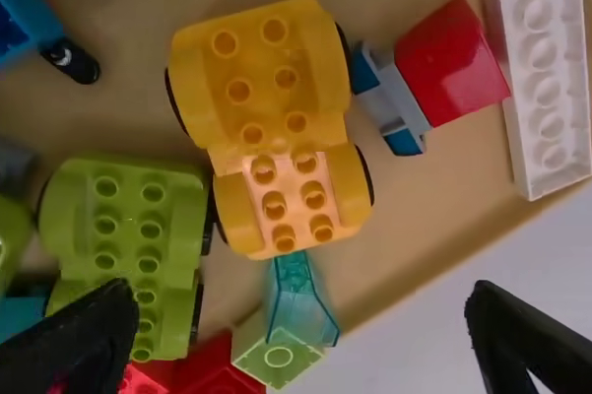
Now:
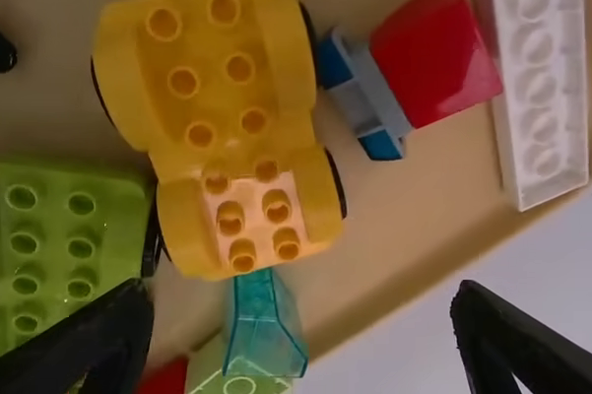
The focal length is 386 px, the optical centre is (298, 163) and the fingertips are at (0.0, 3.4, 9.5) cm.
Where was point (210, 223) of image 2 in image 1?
[258, 209]
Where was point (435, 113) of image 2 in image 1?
[451, 114]
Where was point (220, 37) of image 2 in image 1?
[270, 54]
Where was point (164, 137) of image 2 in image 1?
[223, 136]
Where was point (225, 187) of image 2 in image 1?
[271, 179]
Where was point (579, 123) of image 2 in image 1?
[584, 121]
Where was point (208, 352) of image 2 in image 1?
[250, 324]
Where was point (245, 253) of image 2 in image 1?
[287, 236]
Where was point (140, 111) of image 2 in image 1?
[206, 115]
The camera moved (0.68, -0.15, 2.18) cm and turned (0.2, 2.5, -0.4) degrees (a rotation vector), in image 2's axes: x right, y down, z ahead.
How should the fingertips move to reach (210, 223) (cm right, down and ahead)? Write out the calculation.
In image 1: (258, 209)
Lens distortion: small
Without the rotation = (258, 209) rotated by (-0.2, -2.5, 0.4) degrees = (241, 210)
Disparity in x = 241 - 210 = 31 px
Pixels from centre = 241 - 298 = -57 px
Depth = (focal length * move right - pixels from centre * move ahead) / disparity = (386 * 0.68 - (-57) * 2.18) / 31 = (262.48 - (-124.26)) / 31 = 386.74 / 31 = 12.5 cm
Right of the camera = (x - centre x) * depth / focal length = (210 - 298) * 12.5 / 386 = -2.8 cm
Down from the camera = (y - centre y) * depth / focal length = (223 - 163) * 12.5 / 386 = 1.9 cm
Offset = (right, down, depth) - fingertips = (-2.8, 1.9, 12.5) - (0.0, 3.4, 9.5) = (-2.8, -1.5, 3.0) cm
If I closed now, would that point be between the fingertips? no
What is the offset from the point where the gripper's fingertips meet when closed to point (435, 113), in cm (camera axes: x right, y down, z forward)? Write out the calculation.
In image 1: (451, 114)
Lens distortion: small
Without the rotation = (451, 114) rotated by (-0.2, -2.5, 0.4) degrees = (432, 117)
Disparity in y = 117 - 113 = 4 px, too small to triangulate
Depth by eye ~ 12.5 cm
Right of the camera = (x - centre x) * depth / focal length = (435 - 298) * 12.5 / 386 = 4.4 cm
Down from the camera = (y - centre y) * depth / focal length = (113 - 163) * 12.5 / 386 = -1.6 cm
Offset = (right, down, depth) - fingertips = (4.4, -1.6, 12.5) - (0.0, 3.4, 9.5) = (4.4, -5.0, 3.0) cm
If I closed now, would that point be between the fingertips? no
